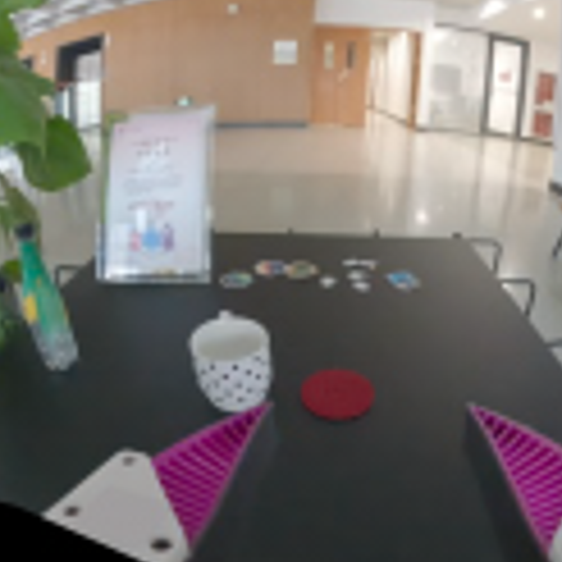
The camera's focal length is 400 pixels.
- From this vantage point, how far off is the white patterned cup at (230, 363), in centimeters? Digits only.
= 40.8
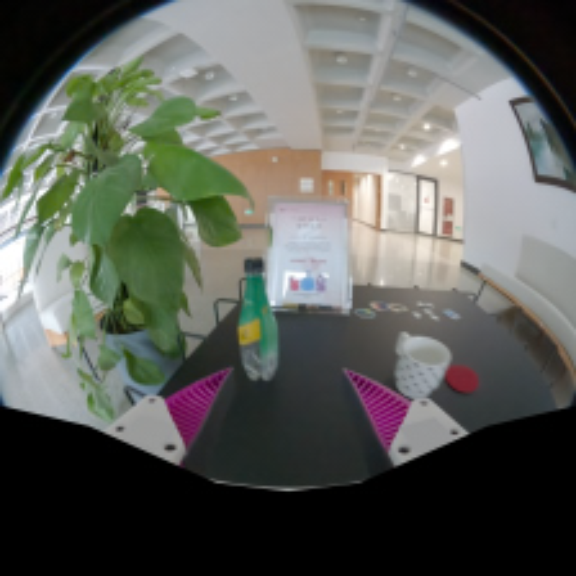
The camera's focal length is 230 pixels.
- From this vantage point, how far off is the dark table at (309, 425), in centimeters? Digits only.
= 27.7
